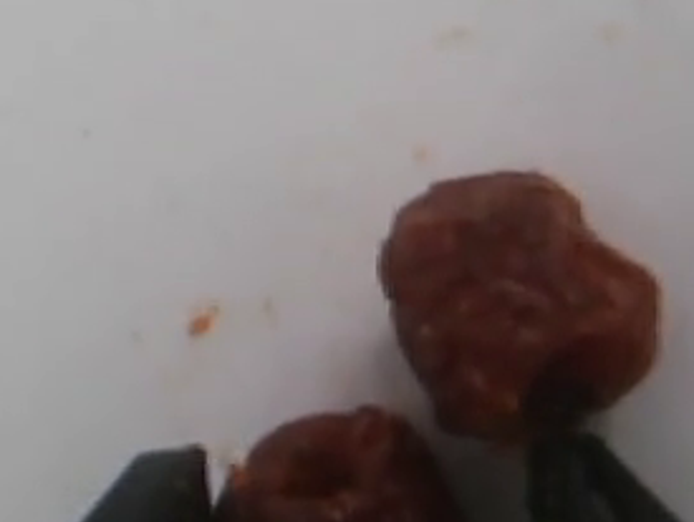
The range from the camera to pixel [402, 119] is 12.9 centimetres.
Pixel [412, 157] appears at a camera distance of 12.9 centimetres.
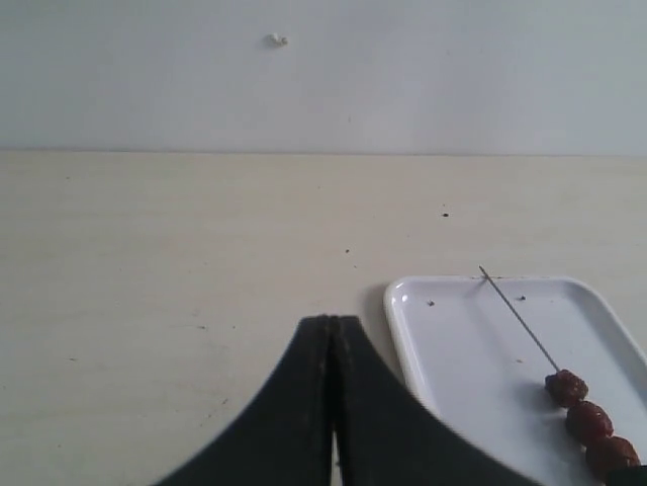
The range from the camera to pixel [273, 178] is 52.7 centimetres.
Pixel [176, 30] appears at a camera distance of 46.0 centimetres.
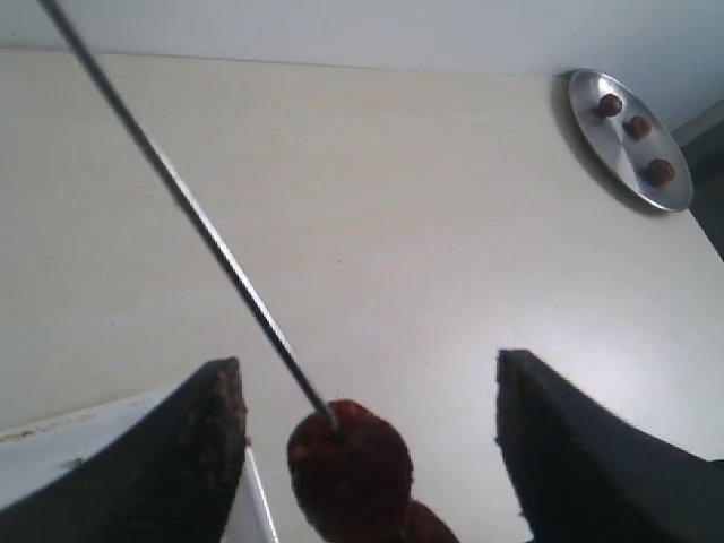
The range from the camera to pixel [579, 458] is 8.0 centimetres.
Pixel [191, 384] appears at a camera distance of 10.3 centimetres.
